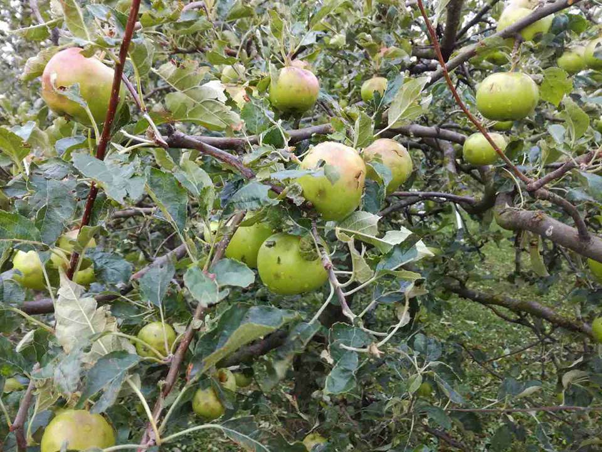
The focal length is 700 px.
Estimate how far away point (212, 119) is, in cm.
72.4
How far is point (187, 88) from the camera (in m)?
0.712
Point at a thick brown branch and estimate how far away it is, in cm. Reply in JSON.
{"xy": [522, 308], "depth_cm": 129.5}
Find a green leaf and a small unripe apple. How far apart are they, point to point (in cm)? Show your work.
Green leaf: at (238, 332), depth ≈ 56.6 cm
Small unripe apple: at (86, 81), depth ≈ 67.8 cm
Difference across the image ≈ 27.6 cm
Depth difference = 67.8 - 56.6 = 11.2 cm
Straight-line distance = √(difference across the image² + depth difference²) = √(27.6² + 11.2²) = 29.8 cm
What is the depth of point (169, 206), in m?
0.653
